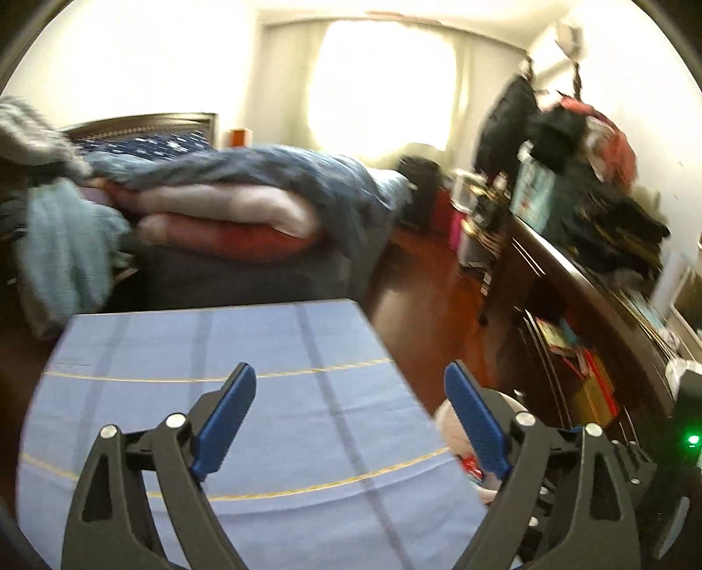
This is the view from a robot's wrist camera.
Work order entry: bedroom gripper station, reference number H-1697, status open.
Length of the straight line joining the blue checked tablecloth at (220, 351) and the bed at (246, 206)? 0.31 metres.
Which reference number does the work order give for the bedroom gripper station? H-1697
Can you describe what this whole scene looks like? It is a bedroom with a bed piled with bedding, a bright curtained window and a dark wooden floor. A dark wooden cabinet on the right is heaped with clothes and other items. In front is a table covered with a blue cloth, with two dark gripper arms with blue pads reaching in from the bottom.
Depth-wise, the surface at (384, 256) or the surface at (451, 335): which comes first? The surface at (451, 335).
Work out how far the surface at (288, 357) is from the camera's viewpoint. 0.36 metres.
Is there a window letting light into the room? Yes, a bright window is at the back of the room.
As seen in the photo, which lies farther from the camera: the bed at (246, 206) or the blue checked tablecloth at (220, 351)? The bed.
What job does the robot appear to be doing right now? No clear task is under way; the grippers are held open and empty over the cloth-covered table.
